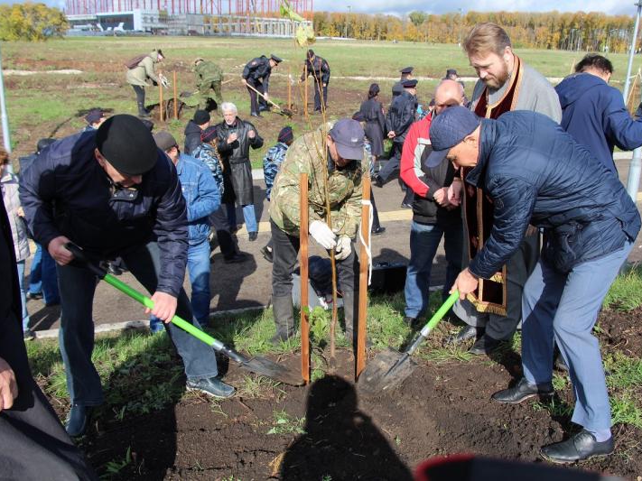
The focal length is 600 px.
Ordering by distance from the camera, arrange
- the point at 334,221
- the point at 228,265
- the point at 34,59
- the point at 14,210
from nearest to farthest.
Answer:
the point at 334,221
the point at 14,210
the point at 228,265
the point at 34,59

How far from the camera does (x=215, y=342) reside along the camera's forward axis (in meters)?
3.62

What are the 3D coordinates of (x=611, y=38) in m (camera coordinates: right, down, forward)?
(36.64, -25.49, 75.24)

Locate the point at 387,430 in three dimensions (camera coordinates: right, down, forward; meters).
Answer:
(0.40, 1.15, 3.63)

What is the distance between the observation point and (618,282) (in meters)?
5.57

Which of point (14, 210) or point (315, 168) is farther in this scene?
point (14, 210)

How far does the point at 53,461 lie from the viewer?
2246 millimetres

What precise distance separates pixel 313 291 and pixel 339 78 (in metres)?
21.0

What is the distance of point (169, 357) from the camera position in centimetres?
454

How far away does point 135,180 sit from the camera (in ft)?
10.3

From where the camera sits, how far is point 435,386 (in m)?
4.01

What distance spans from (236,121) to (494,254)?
5.34m

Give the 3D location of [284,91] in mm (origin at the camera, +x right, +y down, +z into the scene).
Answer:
(-1230, -5081, 20538)

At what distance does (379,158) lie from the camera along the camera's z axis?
13216mm

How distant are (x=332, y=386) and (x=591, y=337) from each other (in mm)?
1717

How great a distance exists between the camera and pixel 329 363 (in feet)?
14.2

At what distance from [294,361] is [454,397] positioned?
1230 millimetres

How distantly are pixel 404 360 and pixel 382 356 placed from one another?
6.6 inches

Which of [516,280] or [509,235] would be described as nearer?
[509,235]

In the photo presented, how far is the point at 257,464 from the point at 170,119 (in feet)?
43.3

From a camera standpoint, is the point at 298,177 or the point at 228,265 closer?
the point at 298,177

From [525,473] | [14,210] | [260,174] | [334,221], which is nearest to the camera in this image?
[525,473]

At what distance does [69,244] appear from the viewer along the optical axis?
11.0 feet
